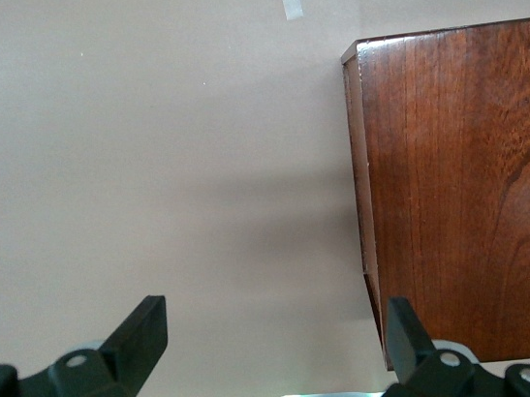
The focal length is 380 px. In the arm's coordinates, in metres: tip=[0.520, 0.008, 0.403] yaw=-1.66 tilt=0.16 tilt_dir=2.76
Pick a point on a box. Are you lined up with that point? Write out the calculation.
Box: pixel (482, 184)
Spot straight below the gripper: (305, 145)
Error right in the picture ~ 0.174 m
Error up in the picture ~ -0.004 m
Picture right, in the arm's axes = (cos(yaw), sin(yaw)) = (cos(-1.66), sin(-1.66)) = (-0.089, -0.996)
Picture up, in the arm's axes = (-sin(yaw), cos(yaw)) = (0.996, -0.089)
Move = error right * picture right + error up * picture up = 0.174 * (-0.089, -0.996) + (-0.004) * (0.996, -0.089) = (-0.019, -0.173) m
New position = tip + move = (0.520, 0.008) + (-0.019, -0.173) = (0.501, -0.165) m
Length of the move = sqrt((-0.019)**2 + (-0.173)**2) = 0.174 m
Lined up (within 0.02 m)? 0.174 >= 0.02, so no
